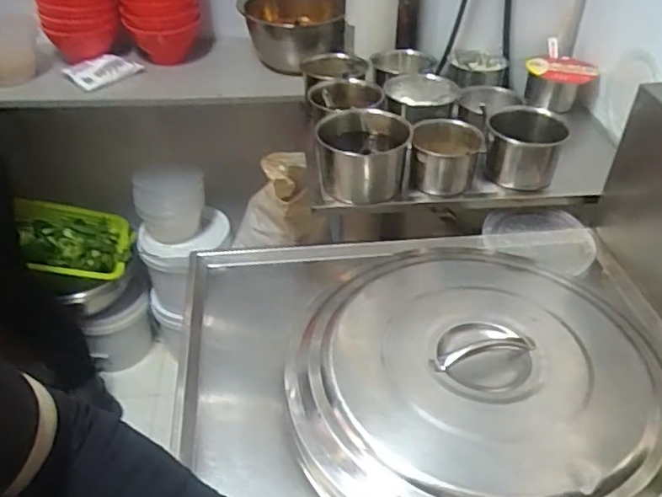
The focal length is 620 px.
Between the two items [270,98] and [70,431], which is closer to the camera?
[70,431]

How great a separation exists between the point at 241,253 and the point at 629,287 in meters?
0.579

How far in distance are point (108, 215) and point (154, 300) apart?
0.805ft

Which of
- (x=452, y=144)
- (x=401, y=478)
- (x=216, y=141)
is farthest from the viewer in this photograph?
(x=216, y=141)

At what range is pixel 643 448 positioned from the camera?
2.128ft

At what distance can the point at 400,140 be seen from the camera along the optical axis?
98.5 centimetres

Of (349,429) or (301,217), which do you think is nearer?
(349,429)

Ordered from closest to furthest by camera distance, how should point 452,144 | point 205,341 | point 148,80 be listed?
1. point 205,341
2. point 452,144
3. point 148,80

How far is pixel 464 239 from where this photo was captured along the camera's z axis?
3.186 feet

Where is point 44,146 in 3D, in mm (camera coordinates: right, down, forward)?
(-687, -243, 1487)

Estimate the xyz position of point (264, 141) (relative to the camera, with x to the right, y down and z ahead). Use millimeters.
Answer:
(-151, -245, 1414)

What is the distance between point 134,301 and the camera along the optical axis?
162.3 cm

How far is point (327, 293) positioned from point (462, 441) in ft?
1.043

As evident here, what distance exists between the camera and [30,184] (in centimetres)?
151.5

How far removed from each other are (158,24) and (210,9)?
0.155m

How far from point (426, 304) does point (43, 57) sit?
101.5 cm

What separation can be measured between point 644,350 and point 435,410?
11.93 inches

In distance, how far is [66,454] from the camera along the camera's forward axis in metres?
0.357

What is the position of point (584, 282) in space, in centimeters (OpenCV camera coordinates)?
(36.6, 4.9, 89.7)

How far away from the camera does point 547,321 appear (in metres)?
0.764

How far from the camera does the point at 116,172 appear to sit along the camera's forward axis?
1522mm

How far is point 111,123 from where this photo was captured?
1.464m

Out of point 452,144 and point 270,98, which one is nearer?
point 452,144
